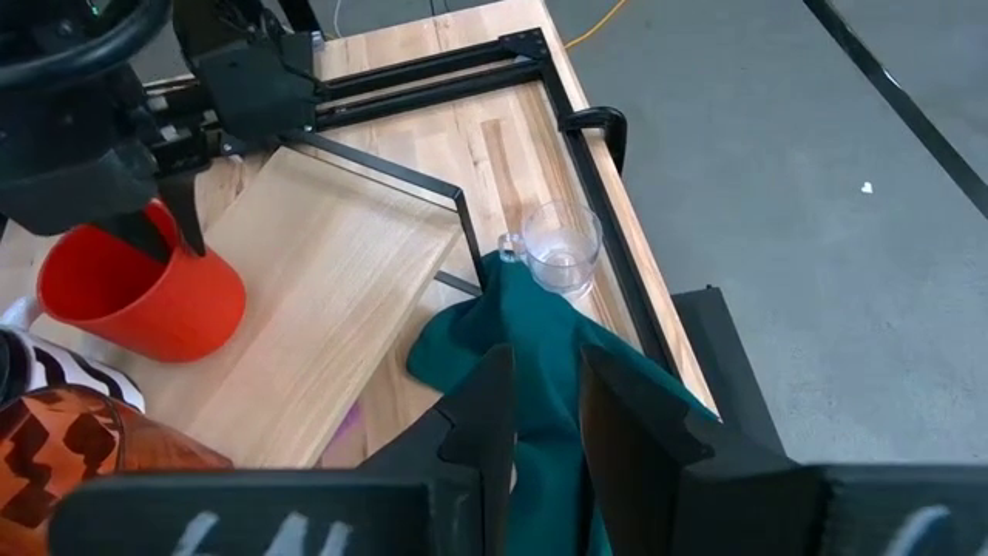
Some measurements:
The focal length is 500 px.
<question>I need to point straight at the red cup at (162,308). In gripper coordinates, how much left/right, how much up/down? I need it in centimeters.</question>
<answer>Left by 21.8 cm, down by 6.7 cm</answer>
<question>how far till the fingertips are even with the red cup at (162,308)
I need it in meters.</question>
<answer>0.180 m</answer>
